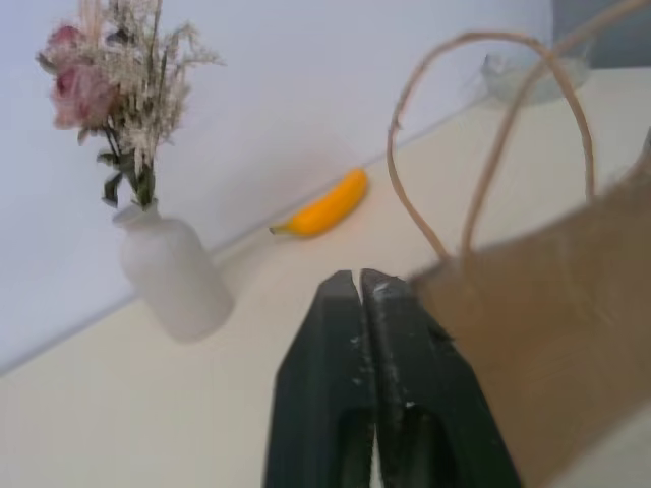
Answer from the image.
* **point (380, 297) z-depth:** 3.1 inches.
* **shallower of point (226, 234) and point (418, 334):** Point (418, 334).
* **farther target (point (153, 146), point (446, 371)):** Point (153, 146).
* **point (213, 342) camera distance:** 16.2 inches.
